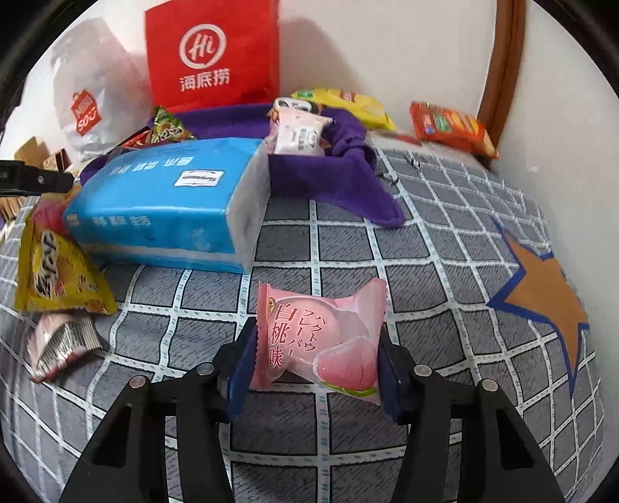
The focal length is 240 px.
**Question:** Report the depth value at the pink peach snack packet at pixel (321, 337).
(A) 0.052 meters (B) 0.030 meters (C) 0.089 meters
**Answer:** C

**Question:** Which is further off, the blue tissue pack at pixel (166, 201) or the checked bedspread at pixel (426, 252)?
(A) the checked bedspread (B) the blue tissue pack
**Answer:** A

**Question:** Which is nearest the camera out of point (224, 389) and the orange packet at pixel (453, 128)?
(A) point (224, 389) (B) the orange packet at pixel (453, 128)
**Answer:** A

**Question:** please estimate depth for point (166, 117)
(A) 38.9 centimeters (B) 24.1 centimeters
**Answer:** B

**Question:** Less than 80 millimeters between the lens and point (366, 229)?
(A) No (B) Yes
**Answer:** A

